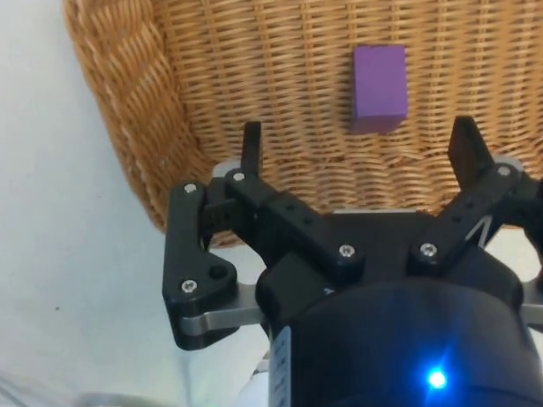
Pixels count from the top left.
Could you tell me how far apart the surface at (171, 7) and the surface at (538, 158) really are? 250 mm
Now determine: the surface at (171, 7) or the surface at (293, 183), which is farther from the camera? the surface at (293, 183)
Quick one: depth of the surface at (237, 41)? 330 mm
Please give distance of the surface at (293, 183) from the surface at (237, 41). 100 mm
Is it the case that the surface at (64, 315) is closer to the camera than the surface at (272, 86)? no
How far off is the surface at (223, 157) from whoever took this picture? 379 mm
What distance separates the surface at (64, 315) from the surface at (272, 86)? 312 mm
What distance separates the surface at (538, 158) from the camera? 352 mm
